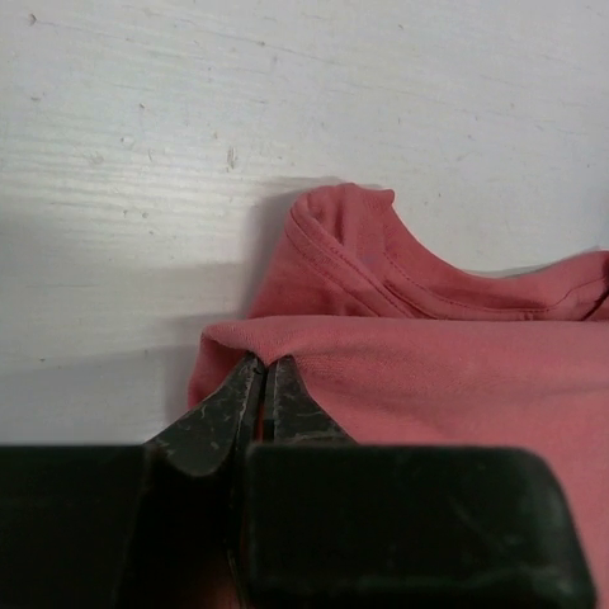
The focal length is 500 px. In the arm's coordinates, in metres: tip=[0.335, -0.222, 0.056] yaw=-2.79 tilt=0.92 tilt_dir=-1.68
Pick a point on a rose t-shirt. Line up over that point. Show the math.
Rose t-shirt: pixel (462, 393)
Going straight down, the gripper lands at: (222, 347)
Error right in the image ≈ 0.110 m
Error up in the image ≈ -0.029 m
Image right, in the arm's axes = (cos(yaw), sin(yaw)) = (cos(-2.79), sin(-2.79)) = (-0.939, -0.344)
Image up, in the arm's axes = (-sin(yaw), cos(yaw)) = (0.344, -0.939)
Move = error right × image right + error up × image up = 0.110 × (-0.939, -0.344) + (-0.029) × (0.344, -0.939) = (-0.113, -0.011) m
Target = tip + move = (0.335, -0.222) + (-0.113, -0.011) = (0.222, -0.233) m
Distance to move = √((-0.113)² + (-0.011)²) = 0.114 m
Lined up before moving (within 0.02 m)? 0.114 ≥ 0.02, so no
